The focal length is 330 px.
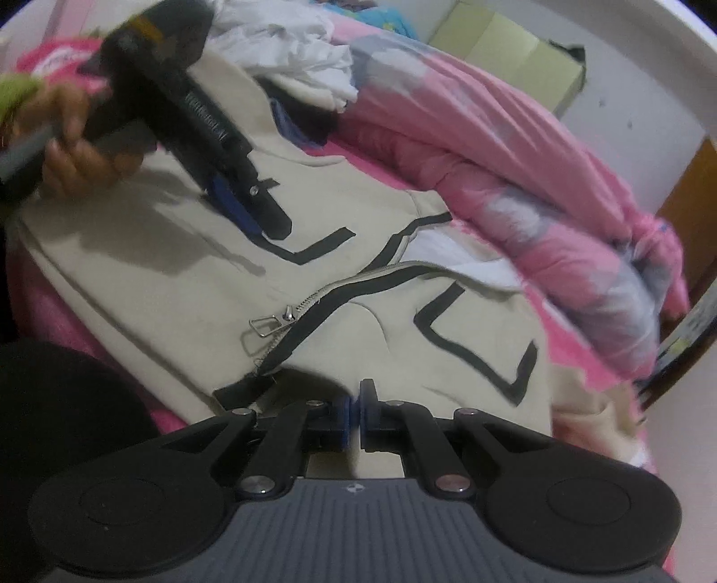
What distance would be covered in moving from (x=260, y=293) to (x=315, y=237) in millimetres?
113

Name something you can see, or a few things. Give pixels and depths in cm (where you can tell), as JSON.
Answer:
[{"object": "bunched pink quilt", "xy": [516, 171], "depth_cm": 59.5}, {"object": "dark-clothed leg", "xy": [58, 413]}]

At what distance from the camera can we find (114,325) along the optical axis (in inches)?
5.41

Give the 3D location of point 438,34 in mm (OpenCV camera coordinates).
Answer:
(574, -1928, 1722)

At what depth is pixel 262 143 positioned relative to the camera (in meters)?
0.40

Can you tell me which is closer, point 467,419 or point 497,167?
point 467,419

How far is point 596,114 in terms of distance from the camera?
168.4 centimetres

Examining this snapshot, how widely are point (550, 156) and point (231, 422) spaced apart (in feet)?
2.34

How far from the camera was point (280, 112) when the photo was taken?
0.45 m

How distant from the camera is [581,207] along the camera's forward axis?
0.59 metres

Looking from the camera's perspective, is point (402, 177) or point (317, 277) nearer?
point (317, 277)

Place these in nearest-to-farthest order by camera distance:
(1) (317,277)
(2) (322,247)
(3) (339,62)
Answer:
(1) (317,277) → (2) (322,247) → (3) (339,62)

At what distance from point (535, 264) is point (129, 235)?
705 mm

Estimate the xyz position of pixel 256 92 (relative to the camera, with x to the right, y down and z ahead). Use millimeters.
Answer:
(-144, -306, 388)

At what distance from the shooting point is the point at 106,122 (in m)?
0.13

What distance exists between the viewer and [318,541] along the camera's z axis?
4.2 cm

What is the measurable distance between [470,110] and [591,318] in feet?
1.69

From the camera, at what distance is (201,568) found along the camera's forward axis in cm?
3.3
